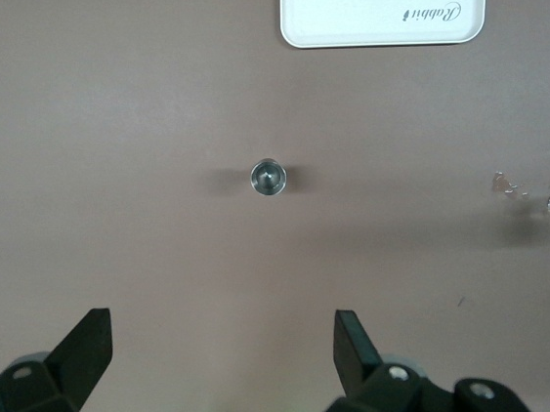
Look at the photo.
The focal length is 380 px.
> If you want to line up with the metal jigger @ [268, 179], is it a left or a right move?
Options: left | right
right
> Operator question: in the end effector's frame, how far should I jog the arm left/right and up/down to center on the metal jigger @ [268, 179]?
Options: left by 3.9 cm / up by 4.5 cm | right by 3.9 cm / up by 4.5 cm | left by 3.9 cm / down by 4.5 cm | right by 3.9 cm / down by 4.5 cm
right by 3.9 cm / up by 4.5 cm
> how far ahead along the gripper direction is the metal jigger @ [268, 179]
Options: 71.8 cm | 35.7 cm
35.7 cm
